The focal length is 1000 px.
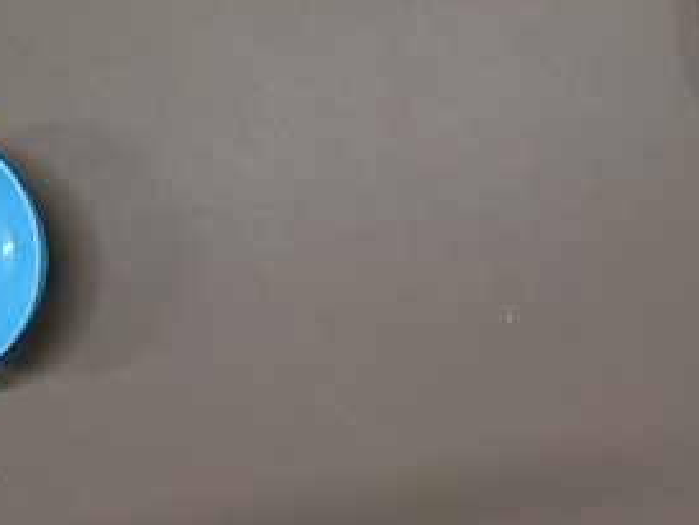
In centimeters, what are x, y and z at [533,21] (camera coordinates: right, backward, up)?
(9.7, -53.9, 12.5)

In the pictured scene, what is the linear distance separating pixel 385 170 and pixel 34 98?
19.2 cm

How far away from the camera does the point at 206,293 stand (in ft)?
1.79

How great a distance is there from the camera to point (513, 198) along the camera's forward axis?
1.766ft

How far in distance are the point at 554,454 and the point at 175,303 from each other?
0.22m

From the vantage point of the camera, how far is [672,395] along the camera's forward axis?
53.3cm

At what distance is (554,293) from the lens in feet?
1.76

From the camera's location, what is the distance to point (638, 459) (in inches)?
21.00

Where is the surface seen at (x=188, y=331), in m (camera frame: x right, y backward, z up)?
(-0.088, -0.546, -0.039)

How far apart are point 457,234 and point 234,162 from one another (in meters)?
0.12

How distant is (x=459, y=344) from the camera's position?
53.9 centimetres

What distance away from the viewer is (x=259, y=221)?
545 millimetres

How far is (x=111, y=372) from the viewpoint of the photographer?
0.55m

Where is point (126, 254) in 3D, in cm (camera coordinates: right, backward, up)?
(-12.1, -54.8, 0.3)

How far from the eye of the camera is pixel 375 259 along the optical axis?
1.777ft

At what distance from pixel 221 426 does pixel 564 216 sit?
219 mm

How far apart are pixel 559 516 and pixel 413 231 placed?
0.18 m

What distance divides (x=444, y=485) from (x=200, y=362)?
150 millimetres
